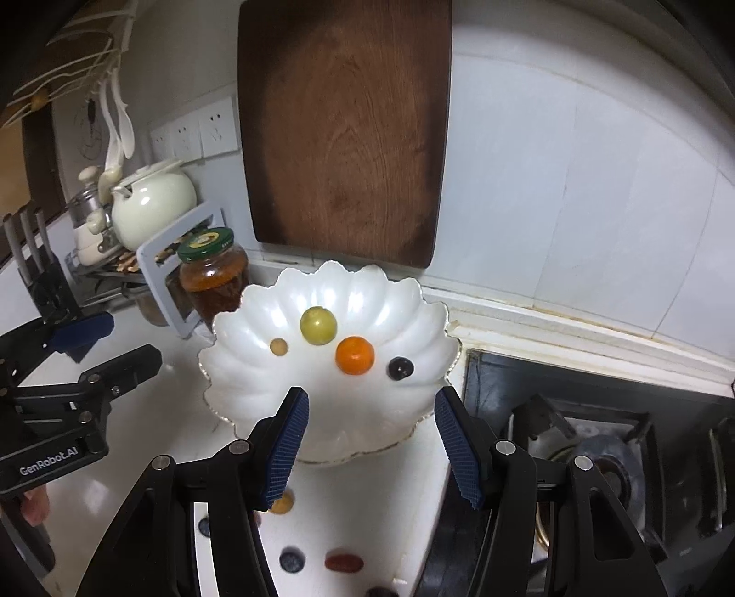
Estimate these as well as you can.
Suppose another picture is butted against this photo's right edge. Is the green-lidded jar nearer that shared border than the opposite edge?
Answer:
No.
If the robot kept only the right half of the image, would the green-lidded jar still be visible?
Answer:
No.
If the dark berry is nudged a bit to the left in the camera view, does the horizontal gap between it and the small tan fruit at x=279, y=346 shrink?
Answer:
Yes.
